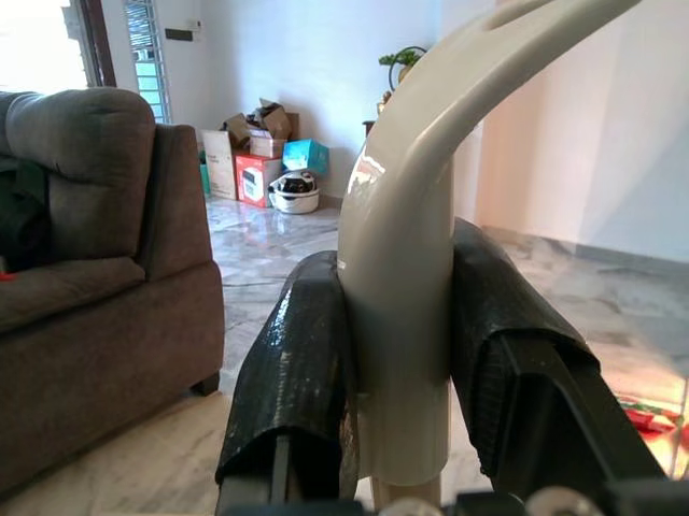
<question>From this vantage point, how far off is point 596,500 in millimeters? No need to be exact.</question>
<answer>67 mm</answer>
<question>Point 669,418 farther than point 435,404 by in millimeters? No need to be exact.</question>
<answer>1002 mm</answer>
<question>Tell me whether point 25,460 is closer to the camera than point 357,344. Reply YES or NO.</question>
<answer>NO</answer>
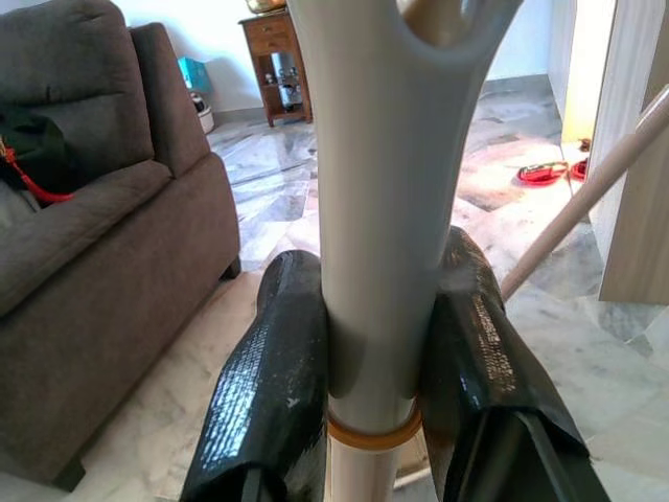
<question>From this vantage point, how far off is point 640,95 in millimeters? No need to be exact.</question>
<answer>816 mm</answer>
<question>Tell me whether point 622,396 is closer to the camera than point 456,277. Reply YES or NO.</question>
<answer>NO</answer>
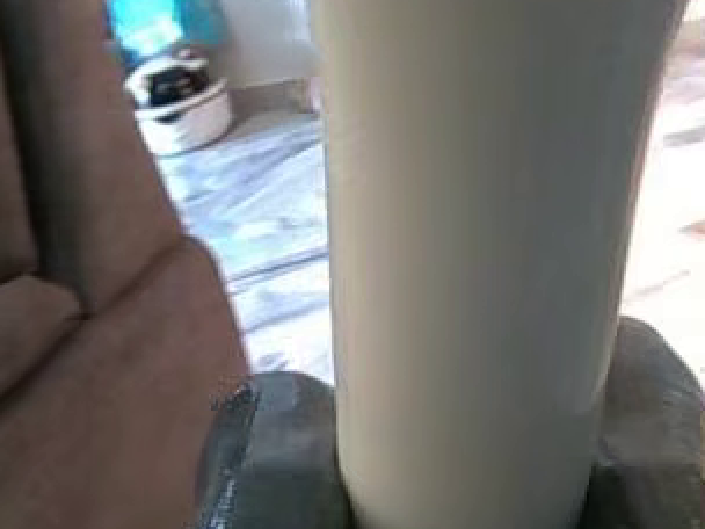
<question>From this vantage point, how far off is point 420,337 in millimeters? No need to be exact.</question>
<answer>65 mm</answer>
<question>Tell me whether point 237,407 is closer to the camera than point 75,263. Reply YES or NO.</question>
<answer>YES</answer>
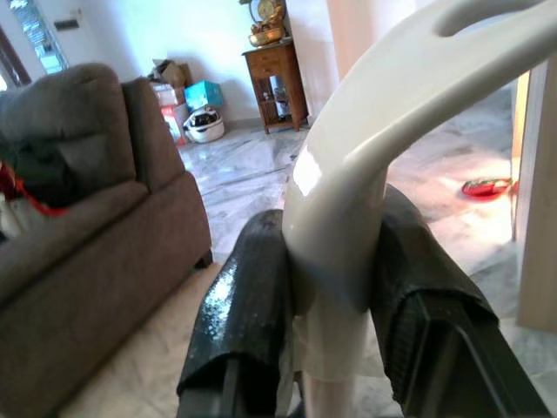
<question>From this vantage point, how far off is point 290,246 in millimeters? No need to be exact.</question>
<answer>73 mm</answer>
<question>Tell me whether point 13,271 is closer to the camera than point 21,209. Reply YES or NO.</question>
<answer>YES</answer>
